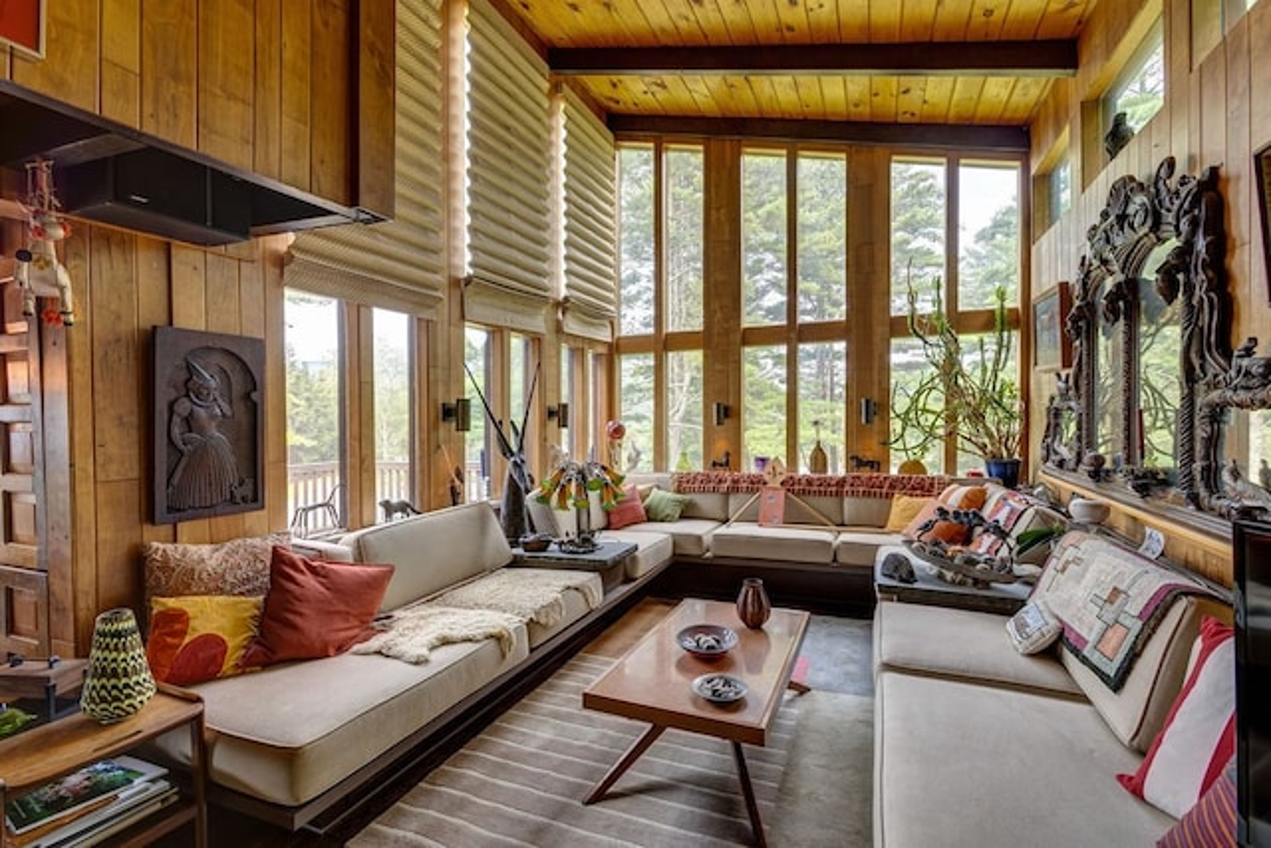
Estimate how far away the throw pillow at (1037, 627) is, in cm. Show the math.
Opposite edges: (1014, 648), (1054, 614)
Real span ≈ 20.2 cm
Apparent span = √((1054 − 1014)² + (648 − 614)²) = 52 px
Focal length ≈ 640 px
Depth = focal length × real span ÷ apparent span = 640 × 20.2 ÷ 52 = 248.6 cm
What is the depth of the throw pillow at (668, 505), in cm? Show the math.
Opposite edges: (642, 504), (688, 503)
Real span ≈ 39.2 cm
Apparent span = √((688 − 642)² + (504 − 503)²) = 46 px
Depth = focal length × real span ÷ apparent span = 640 × 39.2 ÷ 46 = 545.4 cm
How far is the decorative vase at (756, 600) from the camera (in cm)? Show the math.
Opposite edges: (754, 577), (754, 630)
Real span ≈ 23.0 cm
Apparent span = 630 − 577 = 53 px
Depth = focal length × real span ÷ apparent span = 640 × 23.0 ÷ 53 = 277.7 cm
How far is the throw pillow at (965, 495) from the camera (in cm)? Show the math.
Opposite edges: (937, 498), (986, 498)
Real span ≈ 33.4 cm
Apparent span = 986 − 937 = 49 px
Depth = focal length × real span ÷ apparent span = 640 × 33.4 ÷ 49 = 436.2 cm
